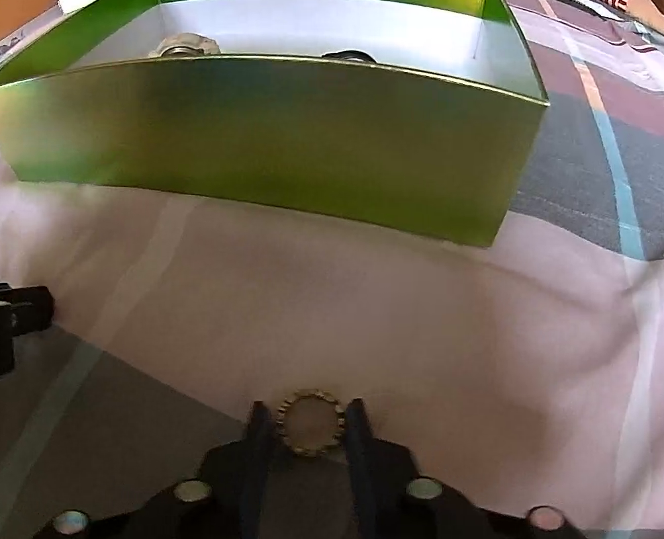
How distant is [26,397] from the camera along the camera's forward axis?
0.397ft

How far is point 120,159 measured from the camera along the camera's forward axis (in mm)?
169

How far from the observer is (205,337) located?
138 mm

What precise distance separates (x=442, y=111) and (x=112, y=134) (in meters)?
0.136

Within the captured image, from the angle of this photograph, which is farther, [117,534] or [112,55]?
[112,55]

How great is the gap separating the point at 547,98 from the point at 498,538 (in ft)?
0.390

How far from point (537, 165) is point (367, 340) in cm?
14.3

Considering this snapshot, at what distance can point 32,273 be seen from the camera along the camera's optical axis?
156 mm

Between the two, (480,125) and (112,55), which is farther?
(112,55)

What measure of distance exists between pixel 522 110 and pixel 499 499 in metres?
0.120

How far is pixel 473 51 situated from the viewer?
26.7cm

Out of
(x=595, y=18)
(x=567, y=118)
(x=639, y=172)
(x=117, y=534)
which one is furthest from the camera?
(x=595, y=18)

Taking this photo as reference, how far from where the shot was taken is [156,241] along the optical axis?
0.539 feet

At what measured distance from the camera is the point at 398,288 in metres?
0.151

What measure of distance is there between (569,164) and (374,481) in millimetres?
206

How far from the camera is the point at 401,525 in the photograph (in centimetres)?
6.6

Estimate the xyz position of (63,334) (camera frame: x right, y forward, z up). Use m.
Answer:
(-0.108, 0.138, -0.024)

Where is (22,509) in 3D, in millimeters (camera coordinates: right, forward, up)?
(-110, 95, -83)

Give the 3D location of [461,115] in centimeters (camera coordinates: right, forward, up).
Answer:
(4.1, 11.8, 4.9)

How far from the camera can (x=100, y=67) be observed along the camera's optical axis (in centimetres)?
12.6

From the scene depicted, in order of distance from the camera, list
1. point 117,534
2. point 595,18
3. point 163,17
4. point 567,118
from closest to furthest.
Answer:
1. point 117,534
2. point 567,118
3. point 163,17
4. point 595,18

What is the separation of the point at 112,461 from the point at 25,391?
0.171 feet

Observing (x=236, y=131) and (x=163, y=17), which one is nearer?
(x=236, y=131)
